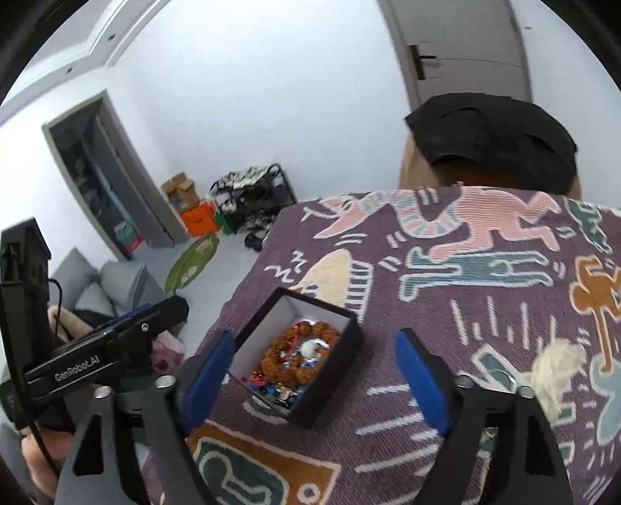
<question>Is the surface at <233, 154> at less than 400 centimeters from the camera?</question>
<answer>Yep.</answer>
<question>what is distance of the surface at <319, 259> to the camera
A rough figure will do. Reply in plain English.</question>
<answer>The depth of the surface at <319, 259> is 39 centimeters.</answer>
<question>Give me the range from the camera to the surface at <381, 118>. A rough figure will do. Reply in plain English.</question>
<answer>The surface at <381, 118> has a depth from the camera of 136 centimeters.</answer>
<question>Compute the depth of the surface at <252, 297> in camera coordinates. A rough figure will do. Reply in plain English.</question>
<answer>The z-distance from the camera to the surface at <252, 297> is 36 centimeters.</answer>
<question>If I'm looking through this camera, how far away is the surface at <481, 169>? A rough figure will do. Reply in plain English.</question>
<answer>The distance from the camera to the surface at <481, 169> is 46 centimeters.</answer>
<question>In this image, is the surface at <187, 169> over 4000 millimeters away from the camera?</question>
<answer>Nope.</answer>
